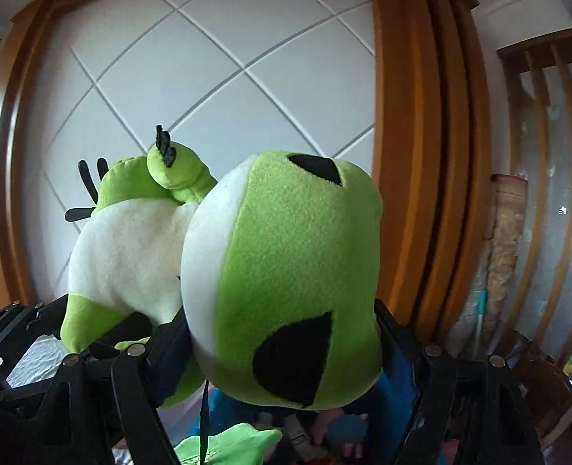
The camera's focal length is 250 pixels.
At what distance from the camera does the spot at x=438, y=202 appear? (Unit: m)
0.661 meters
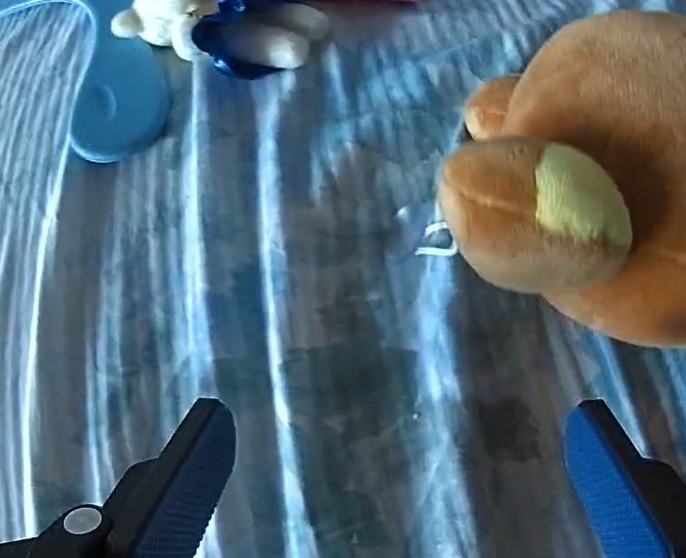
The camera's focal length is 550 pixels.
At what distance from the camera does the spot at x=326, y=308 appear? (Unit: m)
0.198 meters
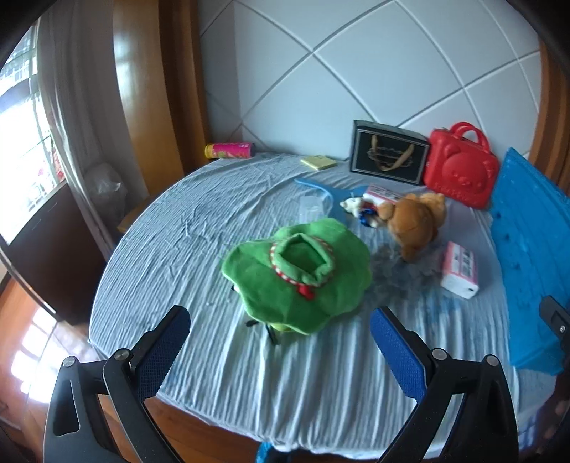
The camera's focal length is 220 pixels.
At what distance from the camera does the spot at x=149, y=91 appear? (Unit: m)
0.615 meters
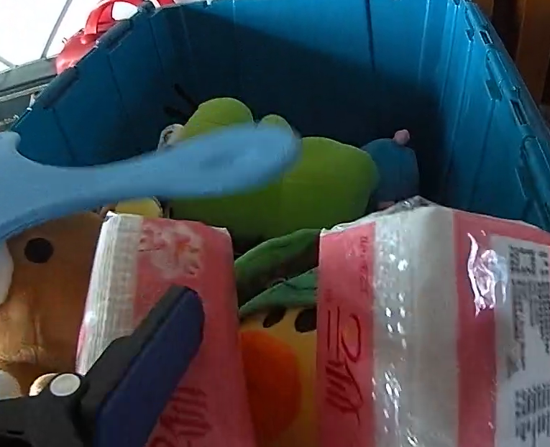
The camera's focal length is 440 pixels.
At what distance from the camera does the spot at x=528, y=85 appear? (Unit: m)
0.726 meters
